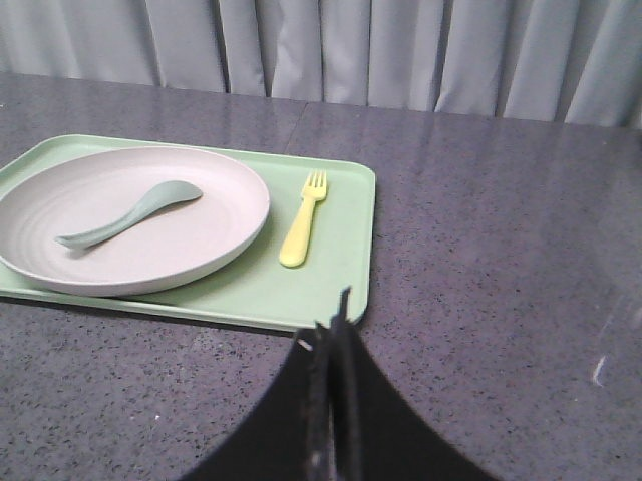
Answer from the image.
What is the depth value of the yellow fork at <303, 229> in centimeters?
44.4cm
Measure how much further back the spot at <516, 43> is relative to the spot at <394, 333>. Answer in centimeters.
33.5cm
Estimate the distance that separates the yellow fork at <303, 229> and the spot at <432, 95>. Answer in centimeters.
41.6cm
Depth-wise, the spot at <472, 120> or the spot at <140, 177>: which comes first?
The spot at <140, 177>
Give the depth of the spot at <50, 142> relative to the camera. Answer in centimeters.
56.8cm
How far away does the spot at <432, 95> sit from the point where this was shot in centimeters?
75.4cm
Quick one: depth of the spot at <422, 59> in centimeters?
72.3cm
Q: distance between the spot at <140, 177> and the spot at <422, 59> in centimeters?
44.2cm
